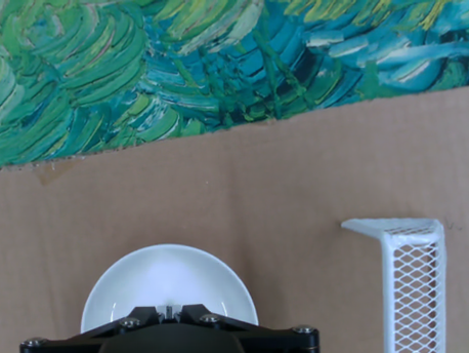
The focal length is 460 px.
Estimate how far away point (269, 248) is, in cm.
28.6
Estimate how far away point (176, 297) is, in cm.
27.7
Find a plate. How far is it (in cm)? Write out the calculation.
Location: (169, 282)
Edges: (92, 289), (243, 282)
Size in pixels = √((243 − 92)² + (289 − 282)²) = 151 px
Actual size ≈ 8.8 cm
Distance = focal length × actual size ÷ size in pixels = 460 × 8.8 ÷ 151 = 26.8 cm
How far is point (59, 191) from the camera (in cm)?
29.0
